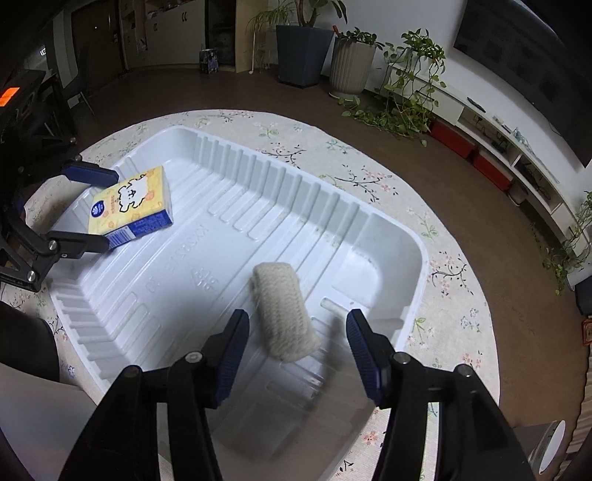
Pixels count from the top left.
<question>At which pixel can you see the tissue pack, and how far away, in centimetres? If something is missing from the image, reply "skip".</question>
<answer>column 130, row 201, 14 centimeters</answer>
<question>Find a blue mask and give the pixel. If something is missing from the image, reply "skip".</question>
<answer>skip</answer>
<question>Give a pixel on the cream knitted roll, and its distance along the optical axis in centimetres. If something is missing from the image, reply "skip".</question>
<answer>column 283, row 307, 12 centimeters</answer>
